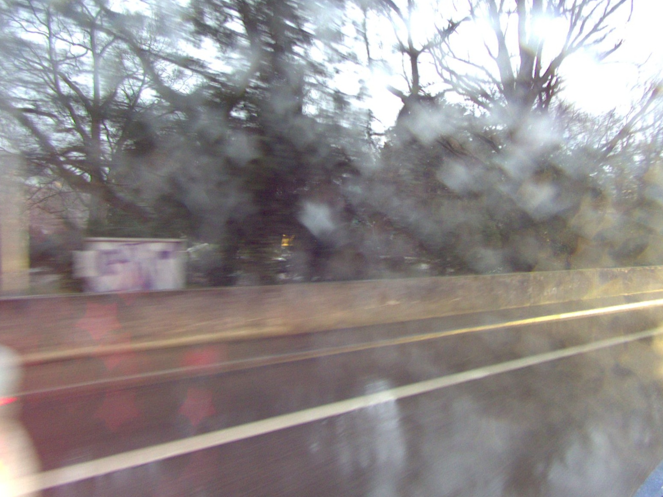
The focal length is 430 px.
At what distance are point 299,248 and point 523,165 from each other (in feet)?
26.8

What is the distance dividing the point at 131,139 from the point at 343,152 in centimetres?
359

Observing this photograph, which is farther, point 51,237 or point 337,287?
point 51,237

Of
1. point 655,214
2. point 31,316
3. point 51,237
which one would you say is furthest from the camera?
point 655,214

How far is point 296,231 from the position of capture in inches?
321

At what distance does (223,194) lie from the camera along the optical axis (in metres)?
7.55

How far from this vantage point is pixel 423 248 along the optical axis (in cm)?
1119

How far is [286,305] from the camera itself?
22.8 feet

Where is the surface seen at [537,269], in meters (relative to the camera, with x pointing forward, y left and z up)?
(11.17, -5.43, -0.53)

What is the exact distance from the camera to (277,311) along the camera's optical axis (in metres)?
6.85

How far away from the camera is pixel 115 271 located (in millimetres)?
6588

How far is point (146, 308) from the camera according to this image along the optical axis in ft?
19.2

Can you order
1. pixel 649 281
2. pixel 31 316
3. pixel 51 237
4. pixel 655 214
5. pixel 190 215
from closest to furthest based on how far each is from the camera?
1. pixel 31 316
2. pixel 190 215
3. pixel 51 237
4. pixel 649 281
5. pixel 655 214

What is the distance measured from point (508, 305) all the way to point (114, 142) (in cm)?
879

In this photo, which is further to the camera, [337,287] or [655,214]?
[655,214]

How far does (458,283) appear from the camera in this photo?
9062mm

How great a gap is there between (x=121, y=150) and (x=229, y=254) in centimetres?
255

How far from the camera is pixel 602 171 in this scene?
17.7 m

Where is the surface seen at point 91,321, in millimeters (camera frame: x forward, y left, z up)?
(5487, 3049, -898)

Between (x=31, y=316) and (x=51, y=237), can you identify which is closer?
(x=31, y=316)

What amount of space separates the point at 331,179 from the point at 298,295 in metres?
3.49

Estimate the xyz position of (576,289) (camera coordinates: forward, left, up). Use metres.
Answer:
(11.58, -6.68, -1.07)

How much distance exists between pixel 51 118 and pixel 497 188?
11453 mm
